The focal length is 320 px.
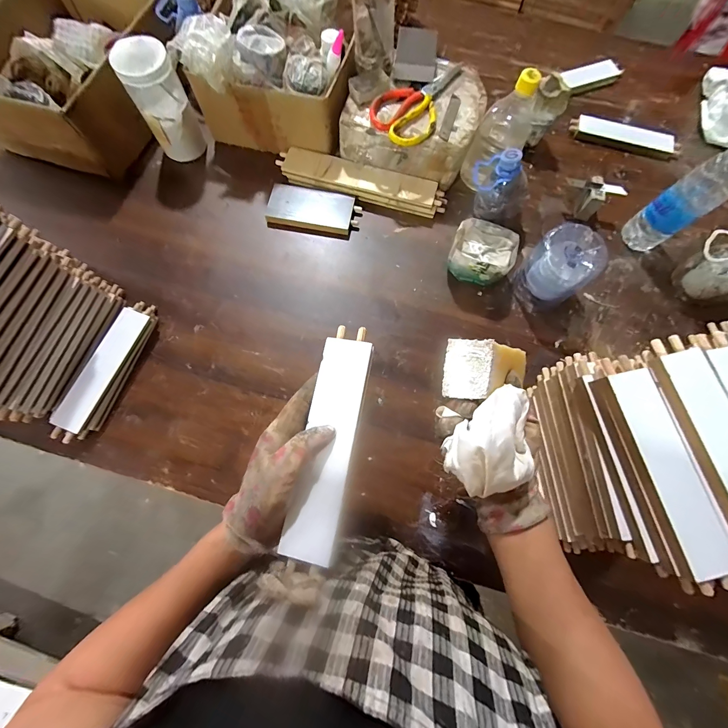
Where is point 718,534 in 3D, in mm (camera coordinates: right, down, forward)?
(330, 158, 294)

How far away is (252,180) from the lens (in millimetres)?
603

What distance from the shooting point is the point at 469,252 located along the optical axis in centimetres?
52.6

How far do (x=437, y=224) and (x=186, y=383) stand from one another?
1.687 ft

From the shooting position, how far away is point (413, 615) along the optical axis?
0.23m

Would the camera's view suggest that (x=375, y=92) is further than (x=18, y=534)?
No

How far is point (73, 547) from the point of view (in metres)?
1.12

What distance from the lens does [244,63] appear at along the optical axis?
48.5 centimetres

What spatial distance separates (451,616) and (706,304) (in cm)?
67.1

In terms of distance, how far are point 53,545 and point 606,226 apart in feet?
6.21

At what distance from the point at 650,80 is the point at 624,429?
862 mm

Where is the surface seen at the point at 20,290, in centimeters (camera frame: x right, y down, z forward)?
(-41.6, -8.9, 38.3)

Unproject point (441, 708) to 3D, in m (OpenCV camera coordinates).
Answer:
(0.042, 0.188, 0.172)

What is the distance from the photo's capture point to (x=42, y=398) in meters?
0.44

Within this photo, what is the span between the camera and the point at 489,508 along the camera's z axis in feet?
0.98

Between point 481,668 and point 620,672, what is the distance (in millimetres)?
159

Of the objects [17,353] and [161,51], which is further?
[161,51]

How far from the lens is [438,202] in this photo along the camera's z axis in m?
0.57

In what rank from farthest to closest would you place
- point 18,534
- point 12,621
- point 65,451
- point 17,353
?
point 18,534
point 12,621
point 65,451
point 17,353

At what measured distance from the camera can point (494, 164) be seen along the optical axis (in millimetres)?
523

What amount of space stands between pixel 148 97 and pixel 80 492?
50.95 inches

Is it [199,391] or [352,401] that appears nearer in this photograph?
[352,401]

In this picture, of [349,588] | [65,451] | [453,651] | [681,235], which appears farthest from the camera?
[681,235]
